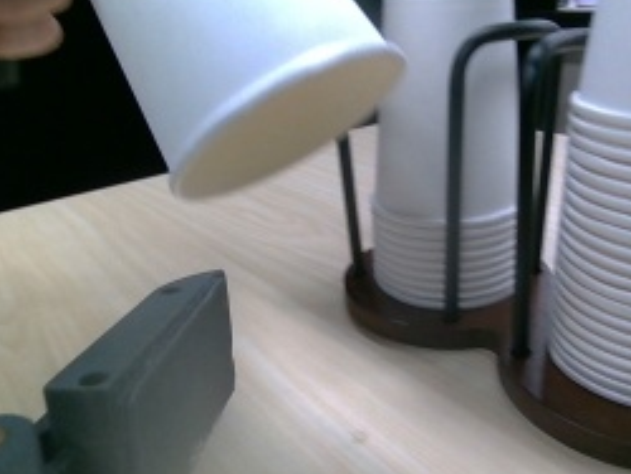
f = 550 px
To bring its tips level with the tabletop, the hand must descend 87 millimetres.
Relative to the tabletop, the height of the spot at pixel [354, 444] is 0 millimetres.
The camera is 142 millimetres above the tabletop.
